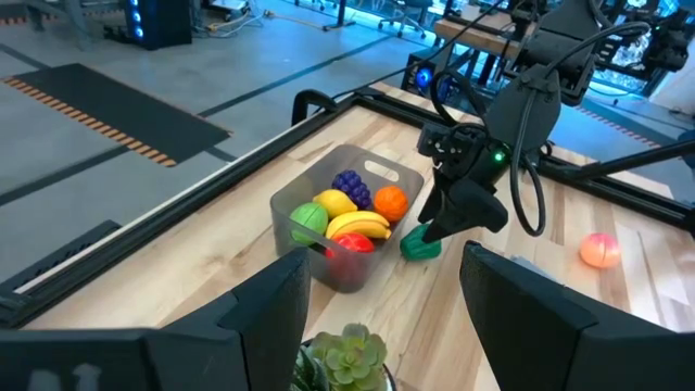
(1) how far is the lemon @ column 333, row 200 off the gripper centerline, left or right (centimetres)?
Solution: left by 3.6 cm
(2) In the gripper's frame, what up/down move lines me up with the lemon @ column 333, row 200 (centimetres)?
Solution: down by 11.3 cm
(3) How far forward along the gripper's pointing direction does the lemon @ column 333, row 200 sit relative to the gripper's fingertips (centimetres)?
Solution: 36.3 cm
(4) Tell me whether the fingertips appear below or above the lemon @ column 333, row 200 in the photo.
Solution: below
